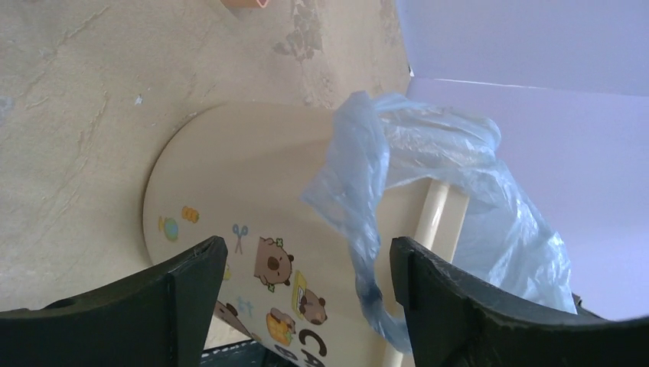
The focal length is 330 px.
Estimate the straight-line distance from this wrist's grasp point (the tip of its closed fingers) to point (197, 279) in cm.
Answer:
5.2

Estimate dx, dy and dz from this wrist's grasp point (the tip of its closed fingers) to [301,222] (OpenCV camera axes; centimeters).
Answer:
(-0.9, -0.3, 4.8)

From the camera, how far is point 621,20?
620mm

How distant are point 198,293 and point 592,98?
1.037 meters

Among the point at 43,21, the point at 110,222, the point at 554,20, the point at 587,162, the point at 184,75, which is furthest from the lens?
the point at 587,162

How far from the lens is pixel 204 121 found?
0.280 meters

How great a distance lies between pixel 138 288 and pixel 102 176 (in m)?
0.204

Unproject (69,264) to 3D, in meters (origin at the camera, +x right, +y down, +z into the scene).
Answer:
(-0.189, 0.056, 0.236)

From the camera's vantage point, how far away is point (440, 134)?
17.5 cm

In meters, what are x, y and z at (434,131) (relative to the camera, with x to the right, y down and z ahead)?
(0.056, -0.029, 0.175)

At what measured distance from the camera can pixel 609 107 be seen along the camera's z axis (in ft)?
2.634

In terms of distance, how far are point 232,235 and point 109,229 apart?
0.115 meters

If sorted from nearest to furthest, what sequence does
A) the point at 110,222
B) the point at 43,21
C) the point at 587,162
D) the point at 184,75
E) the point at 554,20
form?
the point at 43,21 < the point at 110,222 < the point at 184,75 < the point at 554,20 < the point at 587,162

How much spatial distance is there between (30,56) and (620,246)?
39.22 inches

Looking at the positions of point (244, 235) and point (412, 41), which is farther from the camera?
point (412, 41)

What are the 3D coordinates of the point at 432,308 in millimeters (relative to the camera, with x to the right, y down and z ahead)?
(31, 36, 97)

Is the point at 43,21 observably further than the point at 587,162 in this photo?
No

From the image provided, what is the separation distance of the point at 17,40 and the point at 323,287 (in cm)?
22.3

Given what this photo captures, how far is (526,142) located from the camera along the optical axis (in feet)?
2.782

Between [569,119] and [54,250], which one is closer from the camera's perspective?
[54,250]

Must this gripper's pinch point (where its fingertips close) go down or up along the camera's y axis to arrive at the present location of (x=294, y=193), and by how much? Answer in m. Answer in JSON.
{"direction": "up", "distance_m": 0.021}

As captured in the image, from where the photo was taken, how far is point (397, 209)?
6.92 inches

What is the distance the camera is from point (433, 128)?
17.6 centimetres

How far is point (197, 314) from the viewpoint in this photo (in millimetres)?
113

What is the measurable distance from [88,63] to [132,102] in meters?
0.038

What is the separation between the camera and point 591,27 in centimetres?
65.2

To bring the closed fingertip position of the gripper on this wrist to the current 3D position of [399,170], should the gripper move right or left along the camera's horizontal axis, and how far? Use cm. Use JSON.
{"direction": "right", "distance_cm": 4.3}
